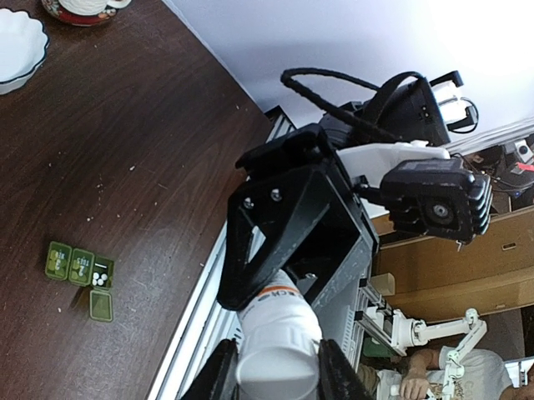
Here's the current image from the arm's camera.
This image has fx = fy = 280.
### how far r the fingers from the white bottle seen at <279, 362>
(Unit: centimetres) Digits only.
1.3

